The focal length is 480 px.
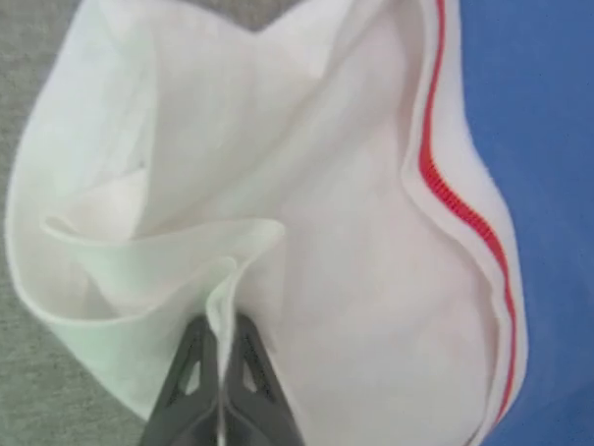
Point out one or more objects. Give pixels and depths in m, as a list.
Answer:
- sleeve (299, 213): 0.106 m

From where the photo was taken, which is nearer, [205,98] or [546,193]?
[205,98]

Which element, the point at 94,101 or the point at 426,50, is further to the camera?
the point at 426,50

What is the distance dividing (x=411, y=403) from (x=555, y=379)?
2.25 inches

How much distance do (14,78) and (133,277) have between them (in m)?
0.04

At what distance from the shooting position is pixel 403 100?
113 millimetres

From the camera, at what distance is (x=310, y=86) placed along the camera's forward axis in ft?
0.32

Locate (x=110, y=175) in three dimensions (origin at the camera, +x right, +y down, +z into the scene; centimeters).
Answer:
(-3.4, -0.9, 8.6)

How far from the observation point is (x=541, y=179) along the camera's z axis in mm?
137

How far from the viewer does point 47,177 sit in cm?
8.6

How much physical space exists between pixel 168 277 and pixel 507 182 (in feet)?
0.29

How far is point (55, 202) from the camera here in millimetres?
86

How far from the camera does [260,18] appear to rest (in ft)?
0.37

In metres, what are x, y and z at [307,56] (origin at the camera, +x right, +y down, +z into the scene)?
(0.002, -0.031, 0.096)

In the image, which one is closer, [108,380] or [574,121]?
[108,380]

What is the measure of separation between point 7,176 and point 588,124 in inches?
5.77

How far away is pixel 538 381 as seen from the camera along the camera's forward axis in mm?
142

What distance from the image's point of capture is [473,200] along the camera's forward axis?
0.402 feet
